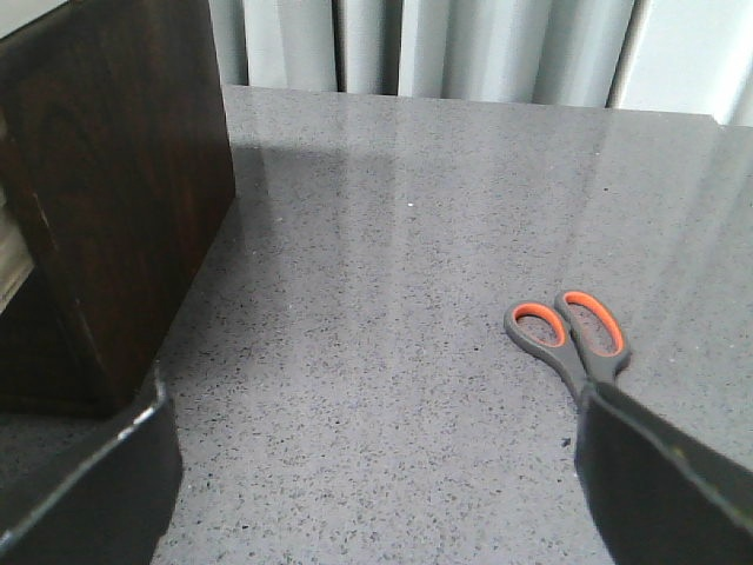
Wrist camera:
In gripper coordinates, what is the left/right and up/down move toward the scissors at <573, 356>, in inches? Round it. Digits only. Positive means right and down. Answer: 5, 4
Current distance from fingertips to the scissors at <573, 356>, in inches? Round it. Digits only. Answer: 11
